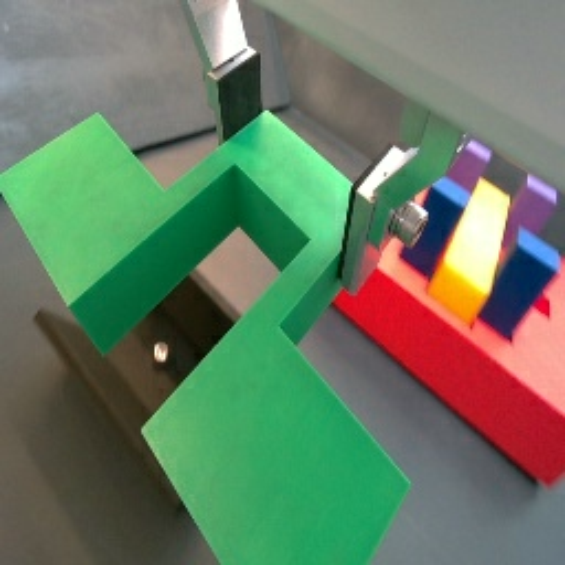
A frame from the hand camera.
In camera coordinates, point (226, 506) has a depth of 9 centimetres.
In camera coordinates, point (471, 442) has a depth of 28 centimetres.
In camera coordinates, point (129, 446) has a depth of 17 centimetres.
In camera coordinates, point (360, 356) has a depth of 30 centimetres.
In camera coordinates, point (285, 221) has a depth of 14 centimetres.
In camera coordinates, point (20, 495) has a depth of 18 centimetres.
